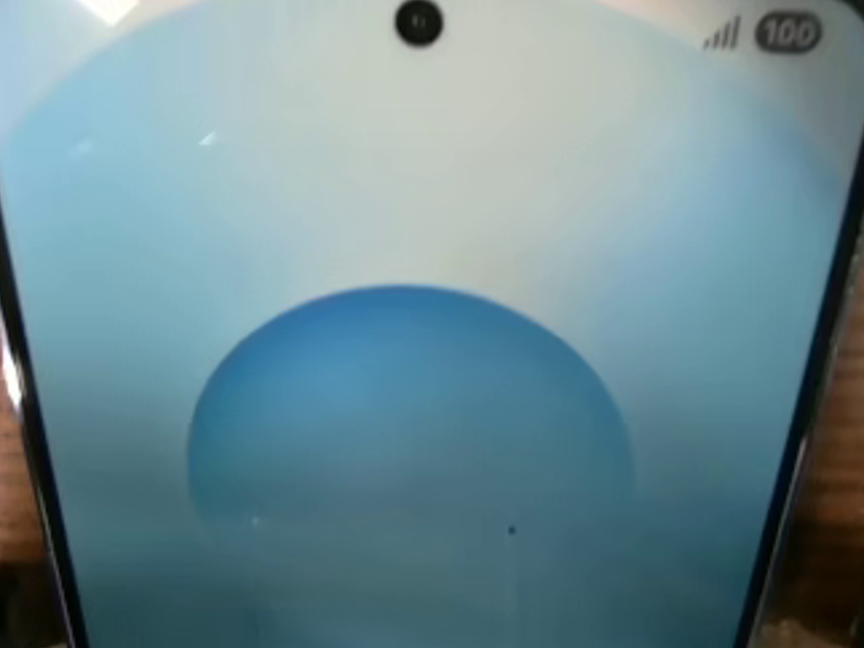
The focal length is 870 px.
Q1. In a straight line, how far is the phone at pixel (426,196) from the fingertips?
A: 2 centimetres
B: 11 centimetres
C: 1 centimetre
D: 5 centimetres
A1. D

